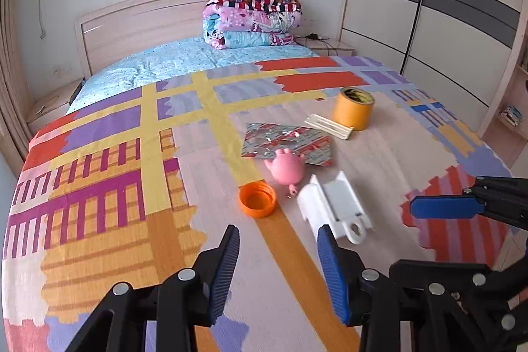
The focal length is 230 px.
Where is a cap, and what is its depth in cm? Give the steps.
Location: (257, 199)
Edge pixels: (239, 203), (276, 196)
Size in the image = √((276 - 239)² + (203 - 196)²) = 38 px
True size ≈ 3.2 cm
Distance = focal length · true size / size in the image = 230 · 3.2 / 38 = 19.4 cm
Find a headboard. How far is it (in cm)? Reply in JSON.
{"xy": [135, 25], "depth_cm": 117.8}
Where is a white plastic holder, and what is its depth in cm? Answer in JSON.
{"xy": [334, 209], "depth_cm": 17.1}
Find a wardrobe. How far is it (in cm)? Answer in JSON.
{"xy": [433, 18], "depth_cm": 113.0}
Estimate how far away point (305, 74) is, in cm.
38.3
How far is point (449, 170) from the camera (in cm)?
25.1
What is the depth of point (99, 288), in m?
0.121
